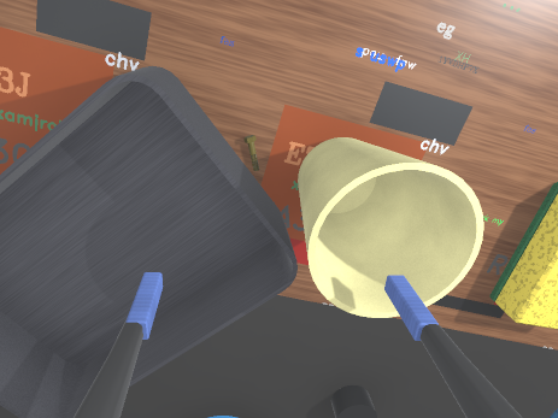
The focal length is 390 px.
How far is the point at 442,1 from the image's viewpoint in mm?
223

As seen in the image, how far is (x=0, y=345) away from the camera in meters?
0.245

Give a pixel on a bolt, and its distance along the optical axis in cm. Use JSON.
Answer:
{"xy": [252, 151], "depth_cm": 23.6}

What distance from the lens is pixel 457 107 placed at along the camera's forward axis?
247 mm

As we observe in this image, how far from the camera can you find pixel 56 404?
0.826 ft

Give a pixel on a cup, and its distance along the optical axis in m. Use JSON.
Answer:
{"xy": [385, 225], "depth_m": 0.233}

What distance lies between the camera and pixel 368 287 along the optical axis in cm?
19.9

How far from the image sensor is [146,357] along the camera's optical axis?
0.791 feet

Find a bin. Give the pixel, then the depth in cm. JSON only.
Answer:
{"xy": [90, 251], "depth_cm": 25.0}

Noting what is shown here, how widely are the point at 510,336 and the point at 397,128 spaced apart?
206mm

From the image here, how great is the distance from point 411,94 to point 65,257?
243 mm

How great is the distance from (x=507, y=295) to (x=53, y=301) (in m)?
0.323

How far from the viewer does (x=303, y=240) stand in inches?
10.64

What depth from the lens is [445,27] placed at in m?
0.228

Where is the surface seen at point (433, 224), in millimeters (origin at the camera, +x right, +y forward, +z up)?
(76, 201, -8)

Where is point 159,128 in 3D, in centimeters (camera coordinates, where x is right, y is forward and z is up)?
(-7.1, 22.6, 4.7)
